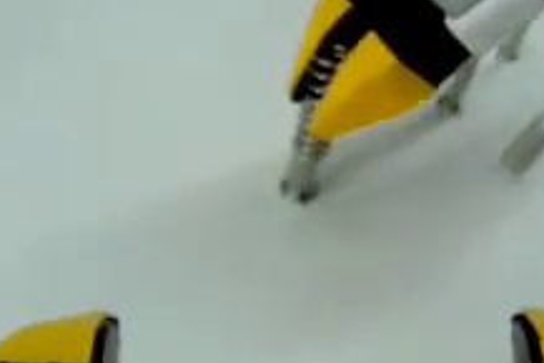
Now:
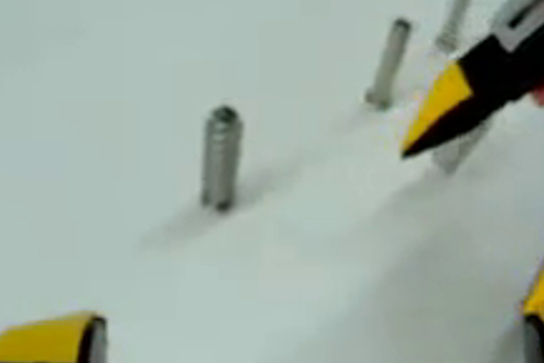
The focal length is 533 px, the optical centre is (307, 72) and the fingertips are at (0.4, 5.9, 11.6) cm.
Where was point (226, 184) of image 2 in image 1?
[308, 177]
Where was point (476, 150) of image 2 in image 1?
[539, 160]
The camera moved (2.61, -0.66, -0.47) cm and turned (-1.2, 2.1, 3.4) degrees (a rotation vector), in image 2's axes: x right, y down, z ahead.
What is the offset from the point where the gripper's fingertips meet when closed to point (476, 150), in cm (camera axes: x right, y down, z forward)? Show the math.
Same point in image 1: (539, 160)
Lens distortion: too large to triangulate
Depth by eye ~ 30.3 cm
Right of the camera ~ 10.0 cm
Down from the camera ~ 4.6 cm
Offset = (right, down, depth) - fingertips = (10.0, 4.6, 30.3) - (0.4, 5.9, 11.6) = (9.6, -1.3, 18.7) cm
Between the fingers? no
